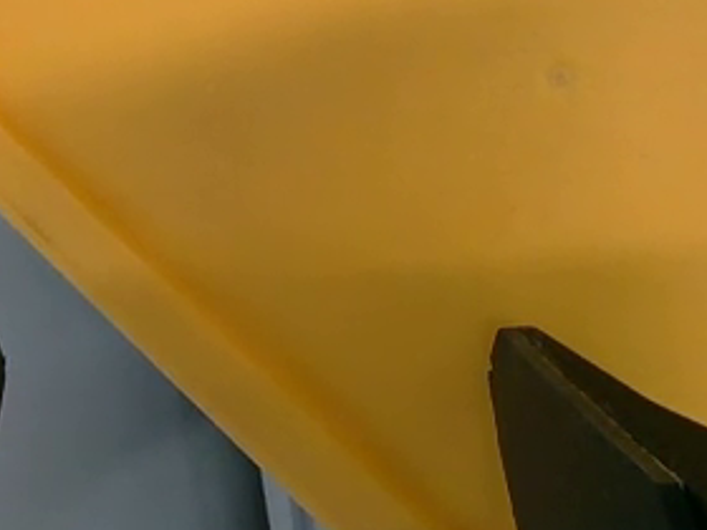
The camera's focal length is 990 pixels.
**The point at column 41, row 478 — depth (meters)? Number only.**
0.357

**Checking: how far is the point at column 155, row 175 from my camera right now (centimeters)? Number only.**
15.9

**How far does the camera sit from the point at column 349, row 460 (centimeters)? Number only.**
15.7

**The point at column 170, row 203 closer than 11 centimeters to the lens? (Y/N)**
N

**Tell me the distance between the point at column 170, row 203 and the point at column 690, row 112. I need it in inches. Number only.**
3.1

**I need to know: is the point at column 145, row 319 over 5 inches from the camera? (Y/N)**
Y

